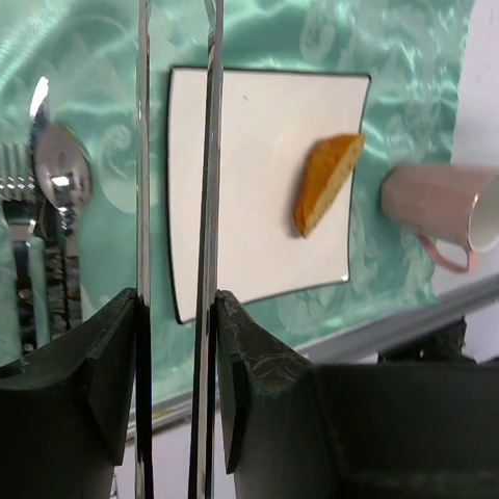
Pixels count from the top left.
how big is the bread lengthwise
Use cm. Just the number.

9.8

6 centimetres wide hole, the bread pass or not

Yes.

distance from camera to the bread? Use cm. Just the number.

37.6

